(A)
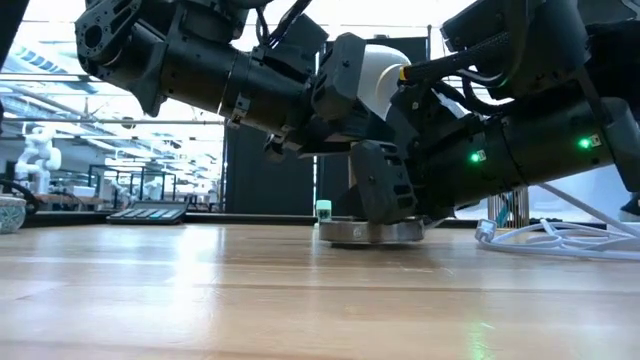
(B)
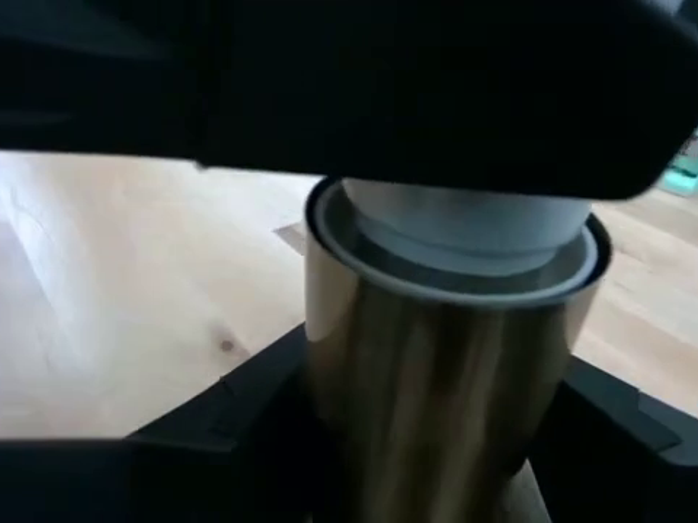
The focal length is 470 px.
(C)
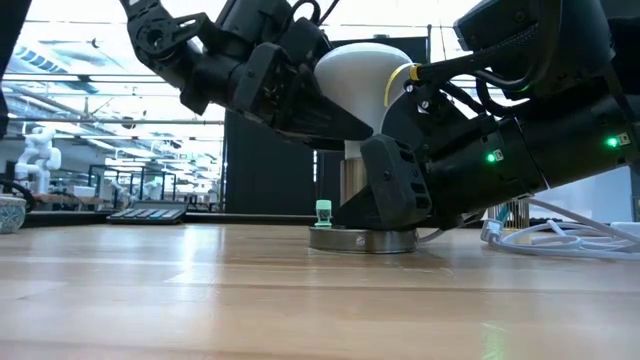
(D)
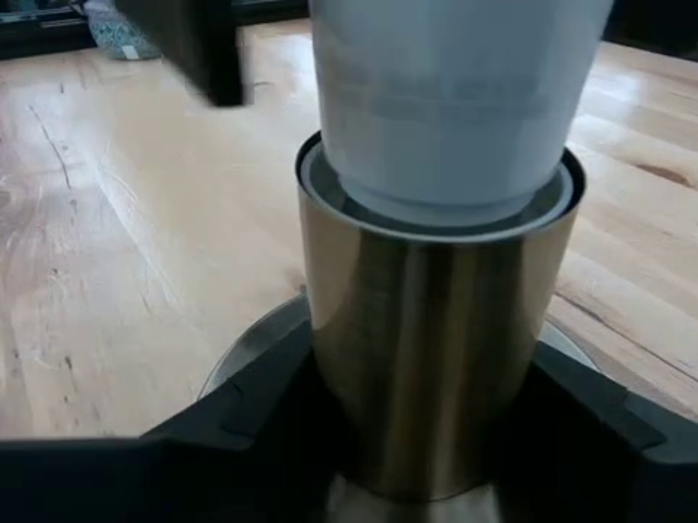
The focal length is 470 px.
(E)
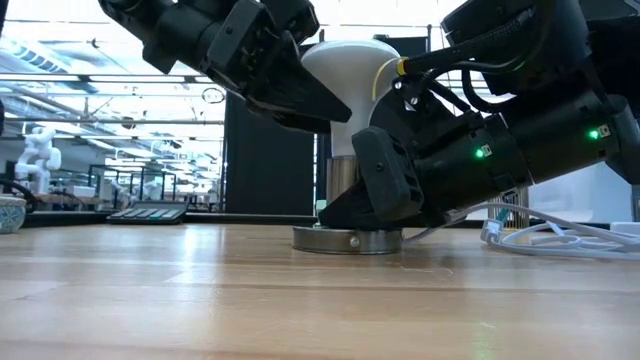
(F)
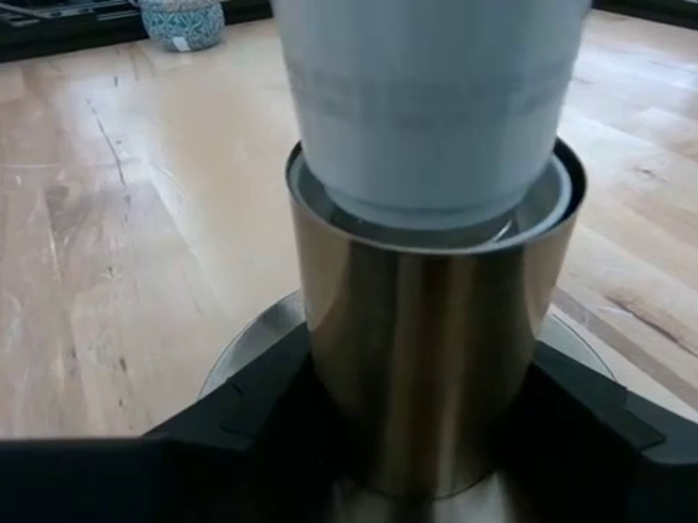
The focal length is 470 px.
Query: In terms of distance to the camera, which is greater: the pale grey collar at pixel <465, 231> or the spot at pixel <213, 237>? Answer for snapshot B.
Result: The spot at pixel <213, 237> is the more distant one.
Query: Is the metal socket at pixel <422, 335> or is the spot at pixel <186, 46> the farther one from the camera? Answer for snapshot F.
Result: The spot at pixel <186, 46> sits farther back.
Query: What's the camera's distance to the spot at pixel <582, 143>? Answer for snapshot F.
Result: Roughly 23.2 cm from the viewpoint.
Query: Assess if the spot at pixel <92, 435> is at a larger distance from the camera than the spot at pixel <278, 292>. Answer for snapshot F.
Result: No
